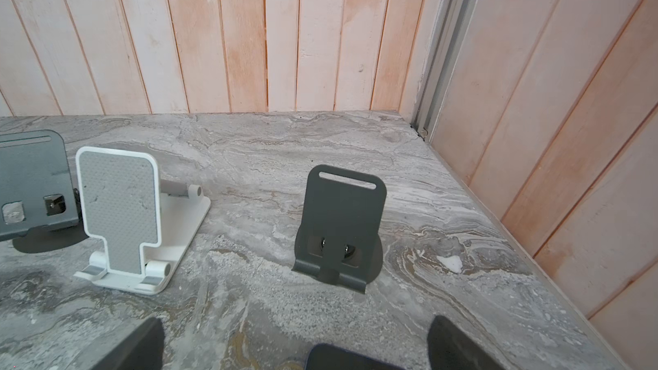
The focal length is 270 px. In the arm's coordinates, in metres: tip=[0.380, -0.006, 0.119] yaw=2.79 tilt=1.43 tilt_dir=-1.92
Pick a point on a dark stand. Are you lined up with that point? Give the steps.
Dark stand: at (339, 223)
Spot straight below the gripper: below the image
Error right in the image: about 0.037 m
Error up in the image: about 0.103 m
Image right, in the arm's axes = (cos(yaw), sin(yaw)) = (cos(2.79), sin(2.79)) = (-0.939, 0.344)
Image up, in the arm's axes = (-sin(yaw), cos(yaw)) = (-0.344, -0.939)
Move = error right * image right + error up * image up = 0.037 * (-0.939, 0.344) + 0.103 * (-0.344, -0.939) = (-0.070, -0.084) m
Target = tip + move = (0.380, -0.006) + (-0.070, -0.084) = (0.310, -0.090) m
Length of the move = sqrt((-0.070)^2 + (-0.084)^2) = 0.109 m
Lined up (within 0.02 m)? 0.109 >= 0.02, so no
